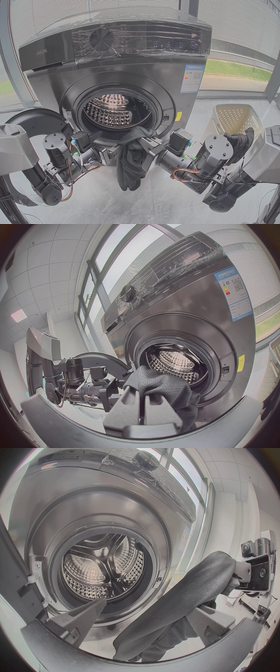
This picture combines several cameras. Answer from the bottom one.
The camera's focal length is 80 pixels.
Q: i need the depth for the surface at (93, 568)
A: Around 43.1 centimeters.
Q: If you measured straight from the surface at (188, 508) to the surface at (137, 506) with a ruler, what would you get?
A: Around 20.8 centimeters.
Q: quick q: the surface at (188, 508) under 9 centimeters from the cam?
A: Nope.
